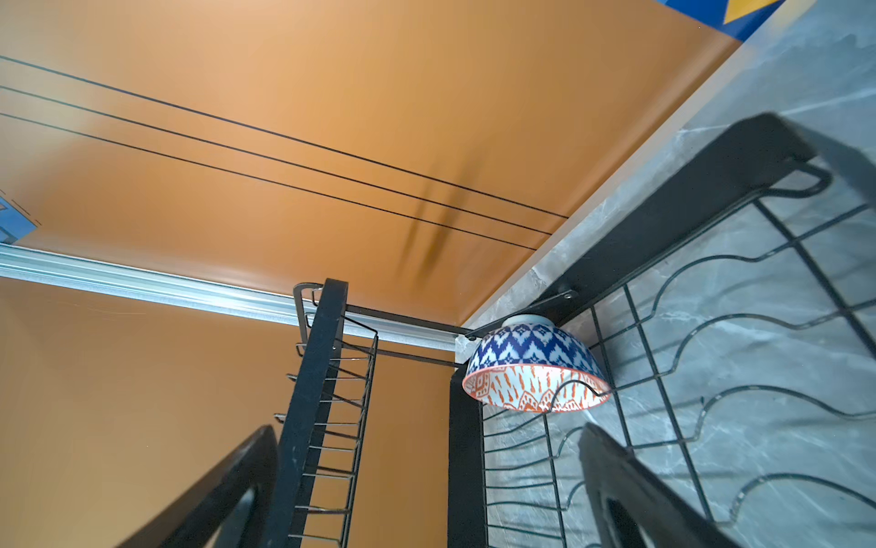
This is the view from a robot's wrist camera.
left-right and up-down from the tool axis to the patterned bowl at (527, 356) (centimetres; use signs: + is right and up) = (7, -7)
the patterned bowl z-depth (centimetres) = 22
